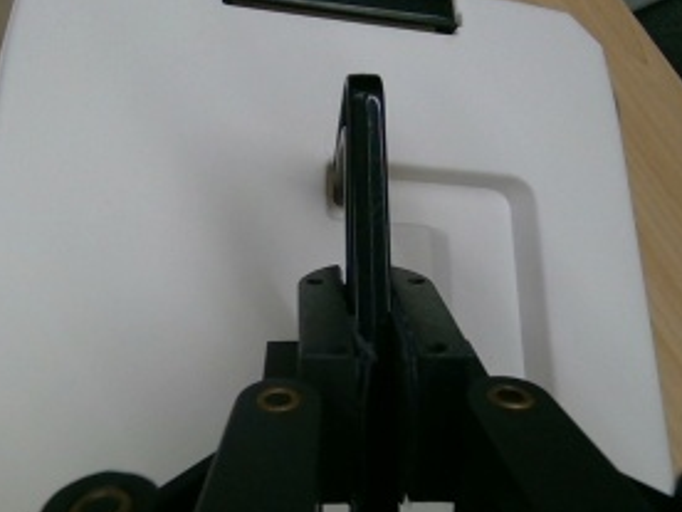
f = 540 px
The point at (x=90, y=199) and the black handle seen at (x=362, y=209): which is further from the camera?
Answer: point at (x=90, y=199)
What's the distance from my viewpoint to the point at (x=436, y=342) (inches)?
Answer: 3.1
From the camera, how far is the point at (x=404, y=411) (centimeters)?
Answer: 7.9
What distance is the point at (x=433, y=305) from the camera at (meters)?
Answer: 0.091
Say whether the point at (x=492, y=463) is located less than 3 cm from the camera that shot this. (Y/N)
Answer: N
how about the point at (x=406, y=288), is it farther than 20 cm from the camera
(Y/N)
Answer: N
